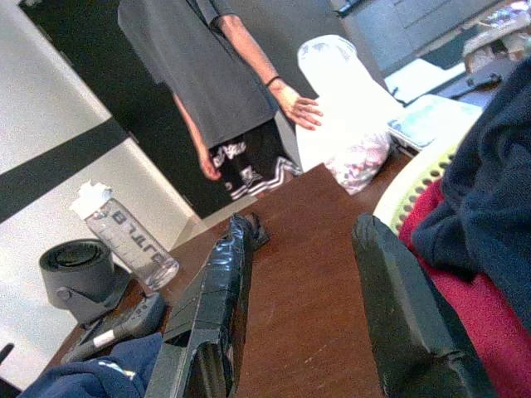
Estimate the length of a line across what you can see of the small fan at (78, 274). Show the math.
Real size ≈ 17.9 cm
Opposite edges: (55, 245), (107, 311)
Size in the image = √((107 - 55)² + (311 - 245)²) = 84 px
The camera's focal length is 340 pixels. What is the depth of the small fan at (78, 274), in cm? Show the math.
Distance from the camera = focal length · real size / size in the image = 340 · 17.9 / 84 = 72.5 cm
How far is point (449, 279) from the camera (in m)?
0.176
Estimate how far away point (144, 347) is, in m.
0.402
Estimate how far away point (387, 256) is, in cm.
8.0
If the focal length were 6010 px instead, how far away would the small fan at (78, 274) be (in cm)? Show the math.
Distance from the camera = focal length · real size / size in the image = 6010 · 17.9 / 84 = 1280.7 cm
